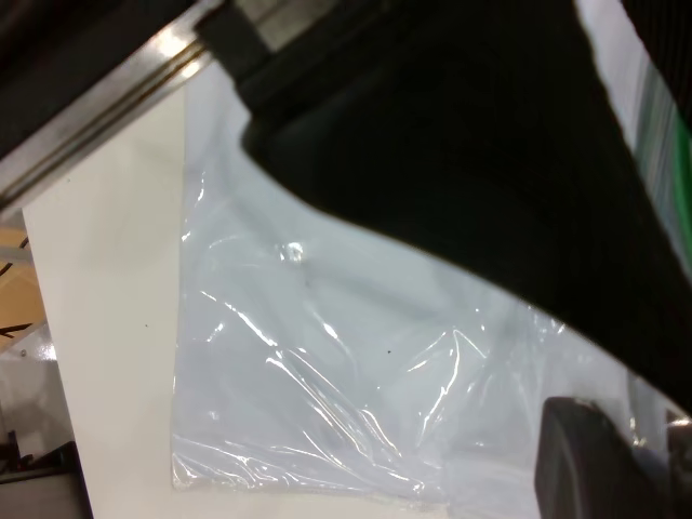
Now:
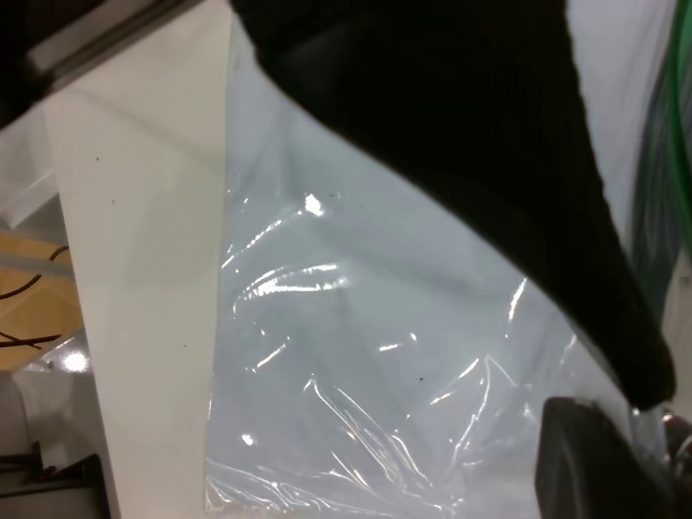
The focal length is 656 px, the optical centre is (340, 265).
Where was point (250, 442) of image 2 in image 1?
[216, 418]
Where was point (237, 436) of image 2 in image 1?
[203, 412]
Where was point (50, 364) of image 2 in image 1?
[23, 353]
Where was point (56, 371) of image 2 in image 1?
[29, 359]
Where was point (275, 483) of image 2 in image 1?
[242, 458]
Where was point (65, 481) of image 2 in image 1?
[44, 469]
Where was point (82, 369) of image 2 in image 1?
[54, 357]
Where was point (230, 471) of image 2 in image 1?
[197, 447]
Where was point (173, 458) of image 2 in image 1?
[140, 437]
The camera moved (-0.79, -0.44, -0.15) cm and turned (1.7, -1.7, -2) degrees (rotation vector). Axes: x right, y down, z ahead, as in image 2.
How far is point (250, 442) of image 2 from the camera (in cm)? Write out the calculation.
In image 1: (216, 418)
Lens distortion: small
Corrected for the turn = (216, 418) rotated by (-1.7, 1.7, 2) degrees = (230, 434)
Shift in x = 230 - 250 = -20 px
Pixels from centre = 230 - 340 = -110 px
Depth = (focal length · move right - pixels from centre · move ahead) / shift = (656 · (-0.79) - (-110) · (-0.15)) / (-20) = (-518.24 - 16.5) / (-20) = -534.74 / (-20) = 26.7 cm
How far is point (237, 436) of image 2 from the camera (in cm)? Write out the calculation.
In image 1: (203, 412)
Lens distortion: small
Corrected for the turn = (203, 412) rotated by (-1.7, 1.7, 2) degrees = (217, 427)
Shift in x = 217 - 237 = -20 px
Pixels from centre = 217 - 340 = -123 px
Depth = (focal length · move right - pixels from centre · move ahead) / shift = (656 · (-0.79) - (-123) · (-0.15)) / (-20) = (-518.24 - 18.45) / (-20) = -536.69 / (-20) = 26.8 cm
